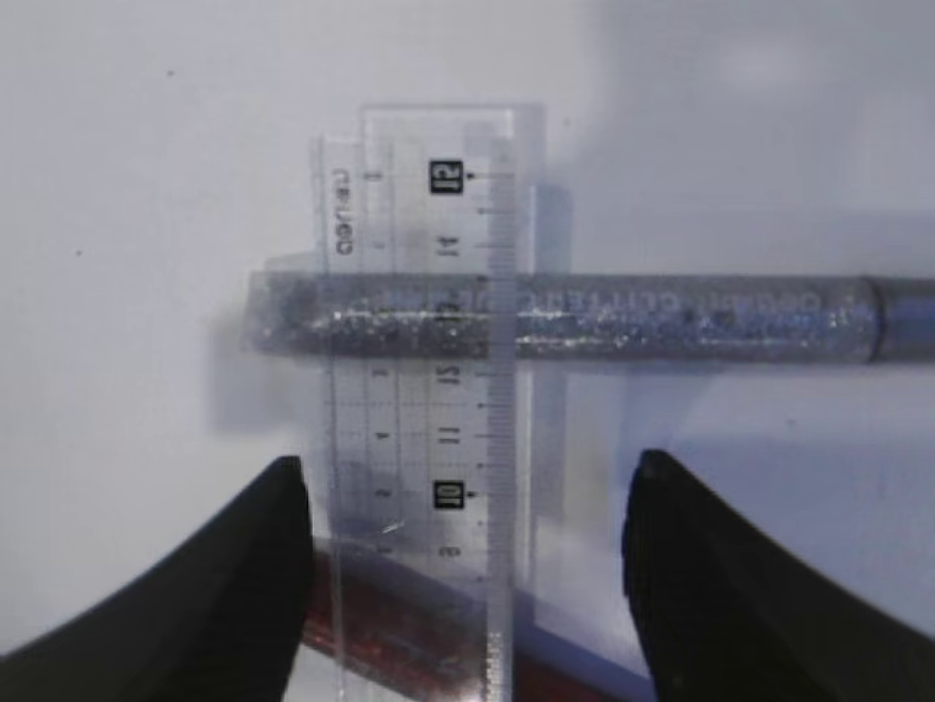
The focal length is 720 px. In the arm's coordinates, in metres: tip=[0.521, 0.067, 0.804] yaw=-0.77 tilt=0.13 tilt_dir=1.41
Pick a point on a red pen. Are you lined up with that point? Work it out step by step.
Red pen: pixel (396, 631)
Spot straight below the gripper: (462, 474)
Offset right in the picture: about -0.012 m
Offset up in the picture: about -0.030 m
Picture right, in the arm's axes = (cos(yaw), sin(yaw)) = (cos(-0.77), sin(-0.77)) = (0.718, -0.696)
Picture up, in the arm's axes = (-sin(yaw), cos(yaw)) = (0.696, 0.718)
Move = offset right * picture right + offset up * picture up = -0.012 * (0.718, -0.696) + (-0.030) * (0.696, 0.718) = (-0.029, -0.013) m
New position = tip + move = (0.521, 0.067) + (-0.029, -0.013) = (0.492, 0.054) m
Length of the move = sqrt((-0.029)^2 + (-0.013)^2) = 0.032 m
Lined up (within 0.02 m)? 0.032 >= 0.02, so no
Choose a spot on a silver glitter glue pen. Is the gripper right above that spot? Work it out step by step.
Silver glitter glue pen: pixel (585, 316)
Spot straight below the gripper: (462, 474)
Offset right in the picture: about 0.019 m
Offset up in the picture: about 0.028 m
Picture right, in the arm's axes = (cos(yaw), sin(yaw)) = (cos(-0.77), sin(-0.77)) = (0.718, -0.696)
Picture up, in the arm's axes = (-sin(yaw), cos(yaw)) = (0.696, 0.718)
Move = offset right * picture right + offset up * picture up = 0.019 * (0.718, -0.696) + 0.028 * (0.696, 0.718) = (0.033, 0.007) m
New position = tip + move = (0.521, 0.067) + (0.033, 0.007) = (0.554, 0.074) m
Length of the move = sqrt(0.033^2 + 0.007^2) = 0.034 m
Lined up (within 0.02 m)? 0.034 >= 0.02, so no
